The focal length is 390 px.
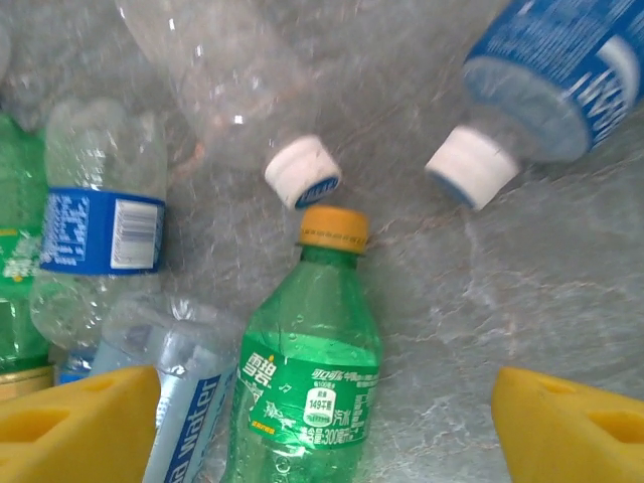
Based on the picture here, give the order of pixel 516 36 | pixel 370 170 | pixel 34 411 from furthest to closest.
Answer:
pixel 370 170, pixel 516 36, pixel 34 411

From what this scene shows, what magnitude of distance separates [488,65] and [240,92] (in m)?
0.101

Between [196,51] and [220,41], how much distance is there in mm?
13

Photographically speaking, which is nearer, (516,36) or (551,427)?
(551,427)

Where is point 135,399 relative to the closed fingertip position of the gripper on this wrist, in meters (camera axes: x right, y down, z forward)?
(-0.040, -0.001, -0.012)

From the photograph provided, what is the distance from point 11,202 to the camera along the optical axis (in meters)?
0.208

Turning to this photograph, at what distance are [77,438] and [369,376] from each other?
0.112 metres

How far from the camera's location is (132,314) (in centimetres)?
17.4

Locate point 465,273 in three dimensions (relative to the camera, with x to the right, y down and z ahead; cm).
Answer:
(6.7, 1.7, 19.0)

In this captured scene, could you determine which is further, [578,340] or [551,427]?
[578,340]

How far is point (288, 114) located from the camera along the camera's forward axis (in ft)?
0.584

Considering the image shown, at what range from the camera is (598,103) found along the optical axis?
0.133 meters

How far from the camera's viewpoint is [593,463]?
61 millimetres

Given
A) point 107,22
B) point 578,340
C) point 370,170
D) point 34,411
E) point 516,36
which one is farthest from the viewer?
point 107,22

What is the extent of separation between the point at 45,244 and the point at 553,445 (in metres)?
0.216

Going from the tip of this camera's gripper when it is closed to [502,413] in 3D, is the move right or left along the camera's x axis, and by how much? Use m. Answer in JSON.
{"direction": "right", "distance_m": 0.040}

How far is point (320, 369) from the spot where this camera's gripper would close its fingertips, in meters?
0.054

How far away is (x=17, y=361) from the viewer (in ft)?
0.693

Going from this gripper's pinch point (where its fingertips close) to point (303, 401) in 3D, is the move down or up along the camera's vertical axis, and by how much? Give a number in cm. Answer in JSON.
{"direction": "down", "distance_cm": 2.5}

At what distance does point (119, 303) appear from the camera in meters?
0.181

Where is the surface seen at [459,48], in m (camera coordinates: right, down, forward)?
(0.069, -0.098, 0.203)

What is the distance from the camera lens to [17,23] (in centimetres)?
29.4

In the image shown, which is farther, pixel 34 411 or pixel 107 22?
pixel 107 22

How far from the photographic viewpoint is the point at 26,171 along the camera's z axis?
0.215 m

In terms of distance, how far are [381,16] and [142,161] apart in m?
0.151

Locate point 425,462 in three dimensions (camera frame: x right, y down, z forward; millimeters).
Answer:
(47, 106, 185)

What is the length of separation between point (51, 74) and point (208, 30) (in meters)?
0.177
